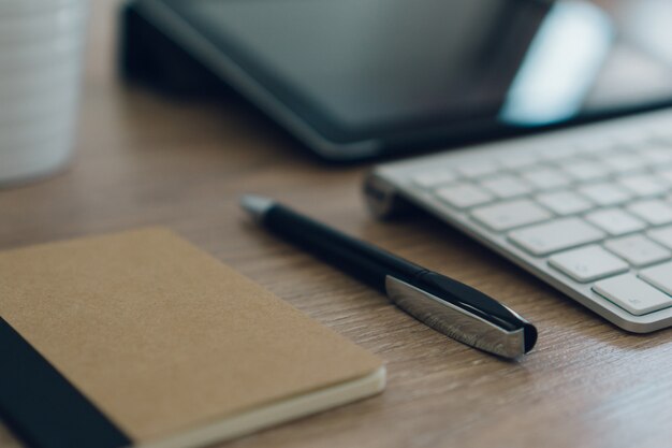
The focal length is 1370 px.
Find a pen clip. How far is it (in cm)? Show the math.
Location: (462, 321)
Edge pixels: (385, 289), (530, 348)
Size in the image = √((530 − 385)² + (348 − 289)²) = 157 px
Real size ≈ 5.2 cm
Depth = focal length × real size ÷ size in the image = 1370 × 5.2 ÷ 157 = 45.4 cm
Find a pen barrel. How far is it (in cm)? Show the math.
Location: (339, 248)
Edge pixels: (264, 216), (410, 278)
Size in the image = √((410 − 264)² + (278 − 216)²) = 159 px
Real size ≈ 5.8 cm
Depth = focal length × real size ÷ size in the image = 1370 × 5.8 ÷ 159 = 50.0 cm
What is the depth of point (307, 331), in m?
0.436
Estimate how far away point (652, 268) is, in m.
0.484
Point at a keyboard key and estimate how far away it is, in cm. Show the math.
Location: (555, 235)
Edge pixels: (511, 240), (603, 232)
Size in the image = √((603 − 511)² + (240 − 232)²) = 92 px
Real size ≈ 3.4 cm
Depth = focal length × real size ÷ size in the image = 1370 × 3.4 ÷ 92 = 50.6 cm
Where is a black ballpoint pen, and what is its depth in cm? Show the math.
Location: (406, 283)
Edge pixels: (240, 199), (530, 347)
Size in the image = √((530 − 240)² + (347 − 199)²) = 326 px
Real size ≈ 11.0 cm
Depth = focal length × real size ÷ size in the image = 1370 × 11.0 ÷ 326 = 46.2 cm
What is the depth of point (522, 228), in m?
0.508
